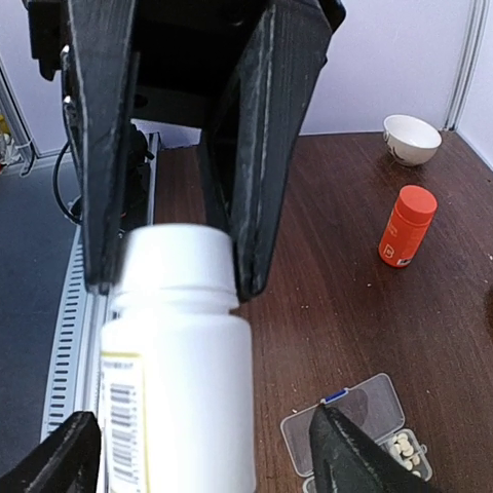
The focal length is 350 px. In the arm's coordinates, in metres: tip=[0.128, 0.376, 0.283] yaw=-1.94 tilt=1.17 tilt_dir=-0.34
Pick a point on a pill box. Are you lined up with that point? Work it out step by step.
Pill box: at (371, 403)
Where the gripper would land if lowered straight down: (204, 430)
Gap right in the image ≈ 0.163 m
Gap up in the image ≈ 0.072 m
Image right, in the arm's axes = (cos(yaw), sin(yaw)) = (cos(-1.94), sin(-1.94)) = (-0.361, -0.933)
Image up, in the arm's axes = (-sin(yaw), cos(yaw)) = (0.933, -0.361)
Move = gap right · image right + gap up · image up = 0.163 · (-0.361, -0.933) + 0.072 · (0.933, -0.361) = (0.008, -0.178) m
Target = tip + move = (0.128, 0.376) + (0.008, -0.178) = (0.136, 0.198) m
Distance to move = √(0.008² + (-0.178)²) = 0.178 m
Lined up (within 0.02 m)? 0.178 ≥ 0.02, so no
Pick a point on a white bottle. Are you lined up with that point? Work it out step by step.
White bottle: at (177, 420)
Where the gripper would land if lowered straight down: (204, 430)
Gap right in the image ≈ -0.001 m
Gap up in the image ≈ -0.008 m (measured parallel to the ground, though from here the point appears above the landing spot)
Image right, in the arm's axes = (cos(yaw), sin(yaw)) = (cos(-1.94), sin(-1.94)) = (-0.361, -0.933)
Image up, in the arm's axes = (-sin(yaw), cos(yaw)) = (0.933, -0.361)
Move = gap right · image right + gap up · image up = -0.001 · (-0.361, -0.933) + (-0.008) · (0.933, -0.361) = (-0.007, 0.004) m
Target = tip + move = (0.128, 0.376) + (-0.007, 0.004) = (0.121, 0.380) m
Distance to move = √((-0.007)² + 0.004²) = 0.008 m
Lined up (within 0.02 m)? 0.008 < 0.02, so yes
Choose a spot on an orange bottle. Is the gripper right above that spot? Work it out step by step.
Orange bottle: at (416, 205)
Where the gripper would land if lowered straight down: (204, 430)
Gap right in the image ≈ 0.247 m
Gap up in the image ≈ 0.257 m
Image right, in the arm's axes = (cos(yaw), sin(yaw)) = (cos(-1.94), sin(-1.94)) = (-0.361, -0.933)
Image up, in the arm's axes = (-sin(yaw), cos(yaw)) = (0.933, -0.361)
Move = gap right · image right + gap up · image up = 0.247 · (-0.361, -0.933) + 0.257 · (0.933, -0.361) = (0.151, -0.323) m
Target = tip + move = (0.128, 0.376) + (0.151, -0.323) = (0.279, 0.053) m
Distance to move = √(0.151² + (-0.323)²) = 0.357 m
Lined up (within 0.02 m)? 0.357 ≥ 0.02, so no
